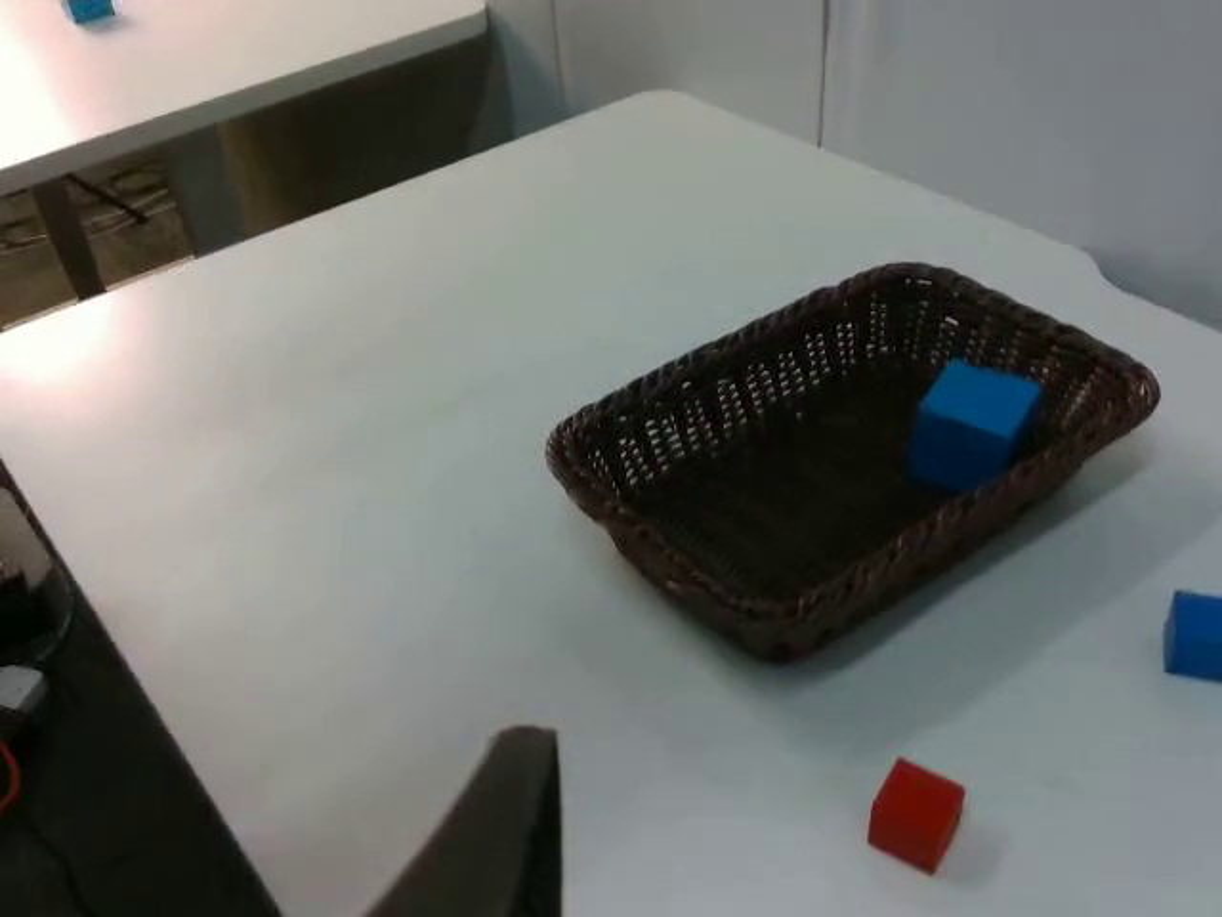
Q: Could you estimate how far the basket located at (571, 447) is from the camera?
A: 60.9 centimetres.
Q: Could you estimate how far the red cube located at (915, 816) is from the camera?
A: 46.1 centimetres.
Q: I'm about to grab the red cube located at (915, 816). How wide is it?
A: 3.3 centimetres.
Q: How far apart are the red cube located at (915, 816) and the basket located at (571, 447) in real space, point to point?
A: 25.4 centimetres.
